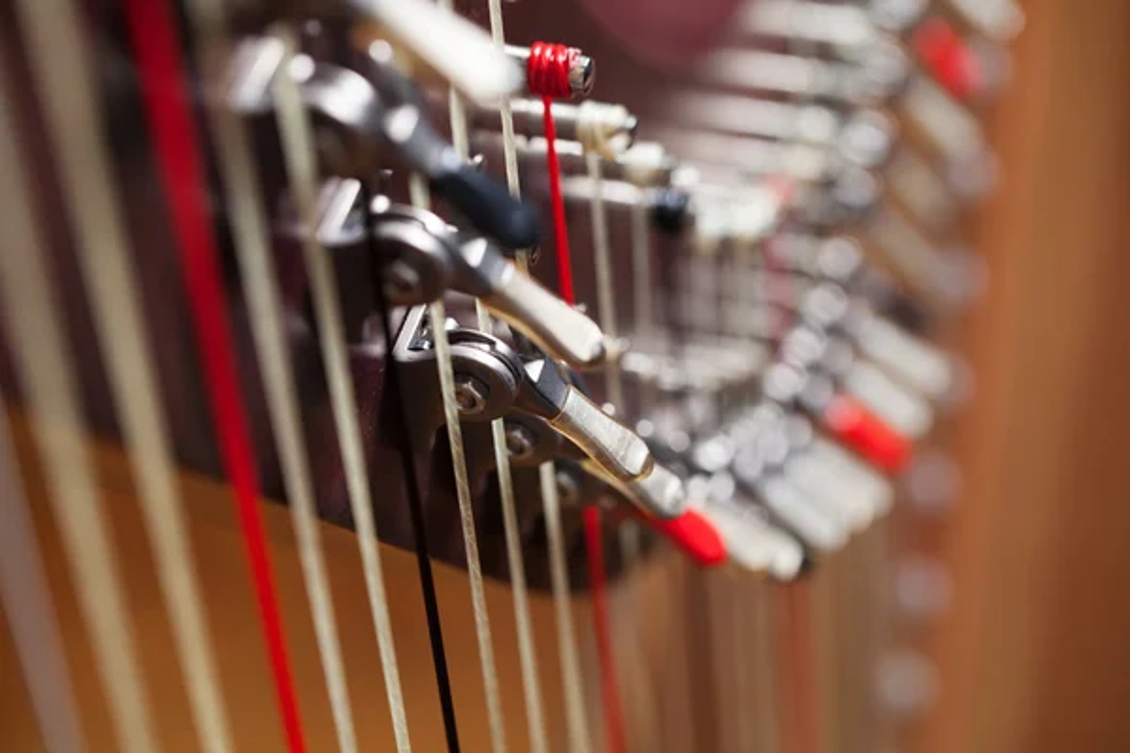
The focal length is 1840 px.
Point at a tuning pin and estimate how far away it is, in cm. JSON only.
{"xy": [810, 74], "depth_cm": 36.3}
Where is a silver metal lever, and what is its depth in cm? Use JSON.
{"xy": [490, 283], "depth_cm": 21.6}
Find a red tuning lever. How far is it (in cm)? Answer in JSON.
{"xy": [867, 433], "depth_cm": 36.0}
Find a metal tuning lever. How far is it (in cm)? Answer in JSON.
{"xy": [379, 132], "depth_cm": 20.5}
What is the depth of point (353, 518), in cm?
23.3
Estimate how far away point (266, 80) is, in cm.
20.0
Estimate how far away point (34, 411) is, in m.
0.198
